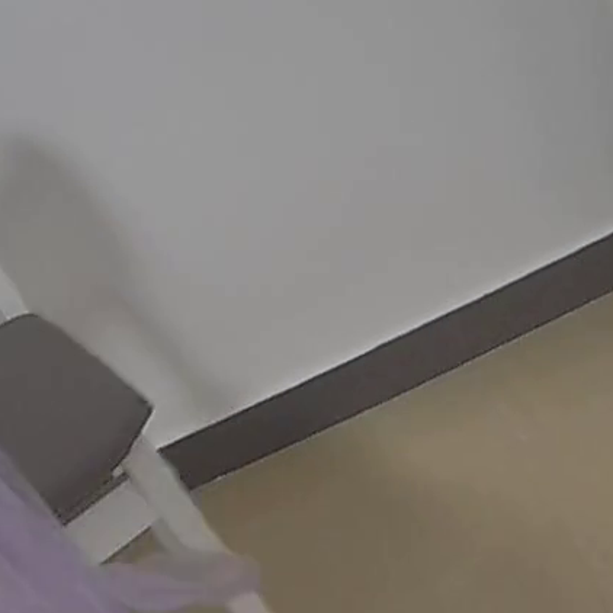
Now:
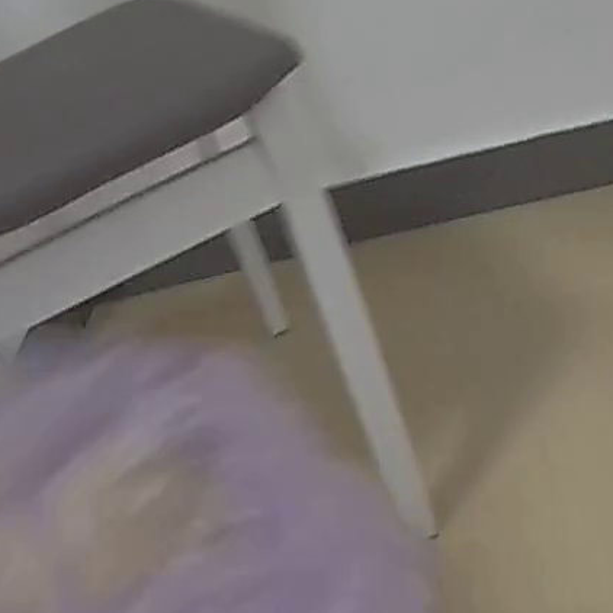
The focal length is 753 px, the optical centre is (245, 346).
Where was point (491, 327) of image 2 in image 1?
[368, 527]
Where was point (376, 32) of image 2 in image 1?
[220, 289]
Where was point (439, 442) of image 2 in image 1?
out of view
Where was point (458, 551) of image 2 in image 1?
out of view
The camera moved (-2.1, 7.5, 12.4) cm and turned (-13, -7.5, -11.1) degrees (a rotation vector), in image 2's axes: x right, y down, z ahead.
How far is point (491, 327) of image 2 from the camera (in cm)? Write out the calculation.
Same point in image 1: (368, 527)
Lens distortion: too large to triangulate
Estimated depth ≈ 80.1 cm
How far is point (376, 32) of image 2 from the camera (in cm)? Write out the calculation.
Same point in image 1: (220, 289)
Lens distortion: too large to triangulate
Estimated depth ≈ 83.6 cm
